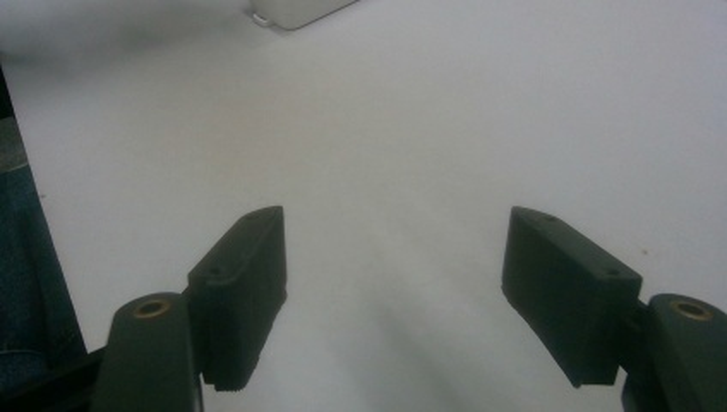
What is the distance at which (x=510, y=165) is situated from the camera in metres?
0.215

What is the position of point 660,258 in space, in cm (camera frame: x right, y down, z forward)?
(14.4, 2.5, 17.9)

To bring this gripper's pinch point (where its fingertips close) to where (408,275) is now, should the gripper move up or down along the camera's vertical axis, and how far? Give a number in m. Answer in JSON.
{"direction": "down", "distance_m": 0.027}

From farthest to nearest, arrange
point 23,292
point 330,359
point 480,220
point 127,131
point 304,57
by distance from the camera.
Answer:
point 304,57 > point 127,131 > point 23,292 > point 480,220 > point 330,359

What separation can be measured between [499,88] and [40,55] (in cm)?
37.8

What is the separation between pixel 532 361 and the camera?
0.155m

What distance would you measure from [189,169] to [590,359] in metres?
0.224

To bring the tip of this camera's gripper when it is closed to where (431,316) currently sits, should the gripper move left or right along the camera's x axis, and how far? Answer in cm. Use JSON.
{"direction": "right", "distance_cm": 2.2}

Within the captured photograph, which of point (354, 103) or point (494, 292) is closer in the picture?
point (494, 292)

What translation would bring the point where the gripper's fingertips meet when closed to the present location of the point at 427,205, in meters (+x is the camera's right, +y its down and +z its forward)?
(0.026, -0.007, 0.090)

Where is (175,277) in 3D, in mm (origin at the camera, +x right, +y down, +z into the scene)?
(-94, 36, 186)

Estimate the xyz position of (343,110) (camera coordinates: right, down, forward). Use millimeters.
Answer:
(-13, -63, 250)

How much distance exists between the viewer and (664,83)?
25.0 centimetres

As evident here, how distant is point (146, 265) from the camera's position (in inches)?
7.53

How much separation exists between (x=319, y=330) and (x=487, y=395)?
75 millimetres

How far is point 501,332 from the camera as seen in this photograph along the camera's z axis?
0.162m

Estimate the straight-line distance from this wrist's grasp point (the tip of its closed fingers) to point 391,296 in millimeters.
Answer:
72

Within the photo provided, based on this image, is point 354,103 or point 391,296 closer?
point 391,296

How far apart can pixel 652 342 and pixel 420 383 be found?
0.347 feet

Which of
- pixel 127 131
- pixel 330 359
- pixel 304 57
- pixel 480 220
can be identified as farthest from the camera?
pixel 304 57

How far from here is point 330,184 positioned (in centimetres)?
21.5

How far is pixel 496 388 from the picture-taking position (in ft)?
0.490

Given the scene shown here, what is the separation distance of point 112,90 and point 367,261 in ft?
0.806

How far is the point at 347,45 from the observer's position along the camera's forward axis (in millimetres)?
293

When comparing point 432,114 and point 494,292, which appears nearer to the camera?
point 494,292

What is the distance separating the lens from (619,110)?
0.776 feet

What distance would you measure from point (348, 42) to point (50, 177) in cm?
22.5
